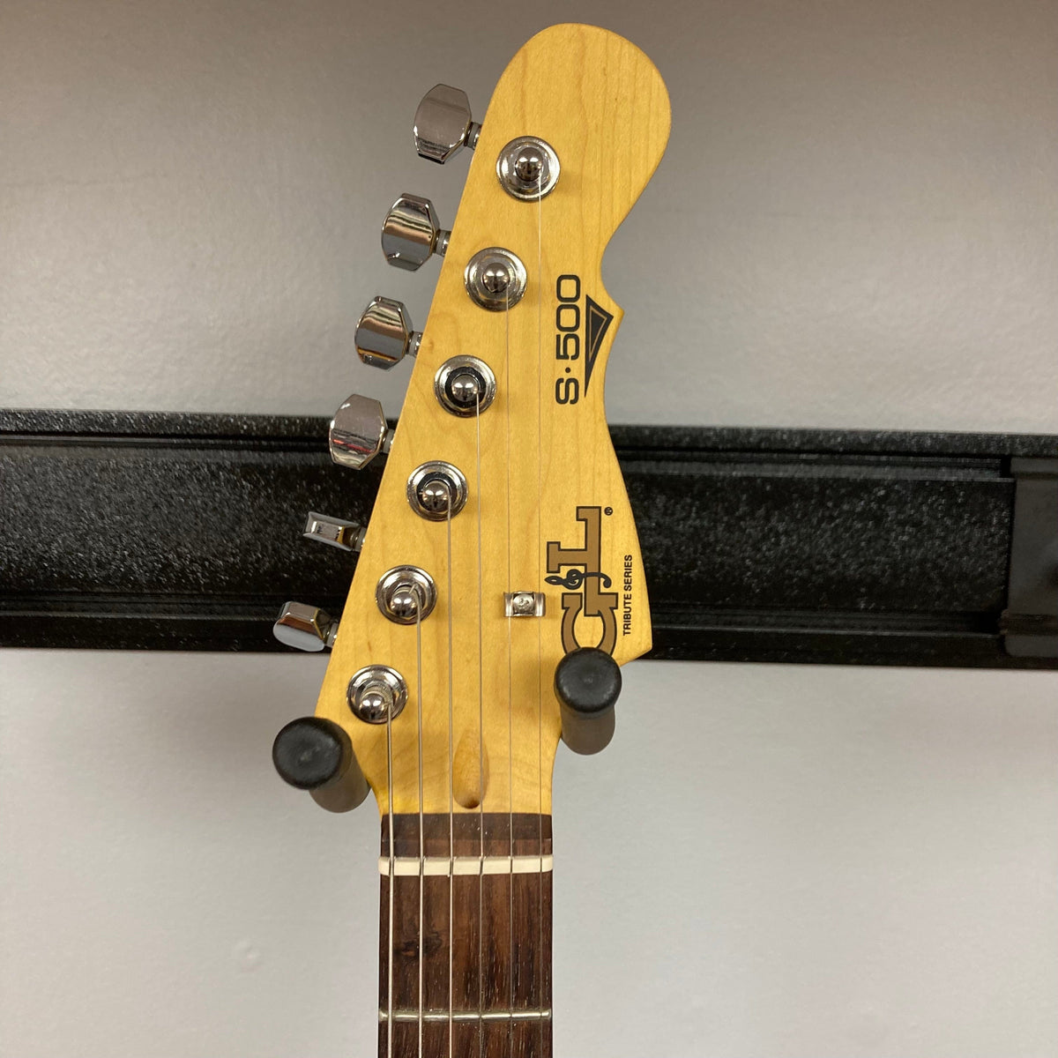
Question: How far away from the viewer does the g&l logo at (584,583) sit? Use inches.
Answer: 9.6 inches.

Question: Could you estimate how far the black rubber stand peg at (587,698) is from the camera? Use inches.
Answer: 8.1 inches.

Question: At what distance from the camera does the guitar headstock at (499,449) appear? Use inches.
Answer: 9.6 inches.

